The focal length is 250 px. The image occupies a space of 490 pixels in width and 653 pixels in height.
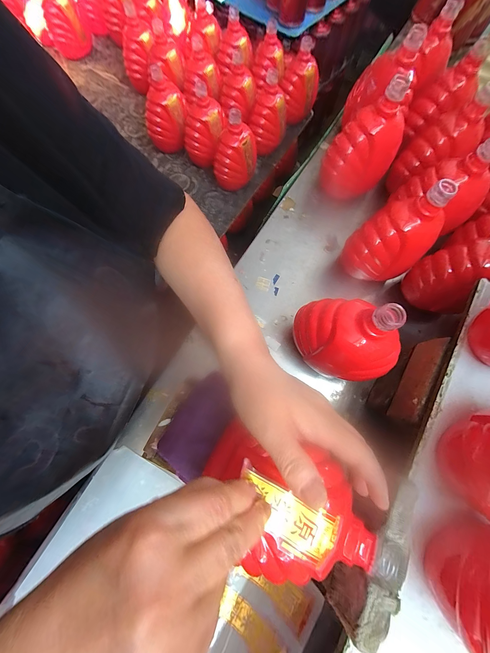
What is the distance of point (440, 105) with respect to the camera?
41.4 centimetres

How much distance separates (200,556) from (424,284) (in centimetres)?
43.4

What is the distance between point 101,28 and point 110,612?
50.54 inches

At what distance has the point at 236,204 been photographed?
0.658 m

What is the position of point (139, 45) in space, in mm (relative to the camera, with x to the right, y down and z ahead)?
(-275, -734, 641)

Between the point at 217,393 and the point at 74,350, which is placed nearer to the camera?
the point at 74,350

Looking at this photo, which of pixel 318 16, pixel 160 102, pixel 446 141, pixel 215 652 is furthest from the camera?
pixel 318 16

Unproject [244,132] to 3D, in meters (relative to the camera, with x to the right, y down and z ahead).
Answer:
(0.000, -0.442, 0.560)

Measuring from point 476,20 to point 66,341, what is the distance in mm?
1007

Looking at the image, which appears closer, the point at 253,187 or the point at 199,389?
the point at 199,389

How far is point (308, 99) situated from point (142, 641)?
3.210 feet

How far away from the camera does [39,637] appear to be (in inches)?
4.64

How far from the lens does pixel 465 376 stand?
269 mm

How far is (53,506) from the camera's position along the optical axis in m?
0.702

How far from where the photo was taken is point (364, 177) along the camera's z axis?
43.1 cm

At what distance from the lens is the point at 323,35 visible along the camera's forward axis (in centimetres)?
75.5

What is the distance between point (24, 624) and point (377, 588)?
0.738 feet

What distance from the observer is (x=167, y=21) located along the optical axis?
67.3 centimetres

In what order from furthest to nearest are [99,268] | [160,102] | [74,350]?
[160,102], [99,268], [74,350]

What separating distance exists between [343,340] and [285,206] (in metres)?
0.300

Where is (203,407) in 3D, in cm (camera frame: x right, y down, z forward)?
(-5.4, 10.4, 31.6)

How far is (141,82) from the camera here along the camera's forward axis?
0.709m

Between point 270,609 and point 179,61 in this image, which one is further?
point 179,61
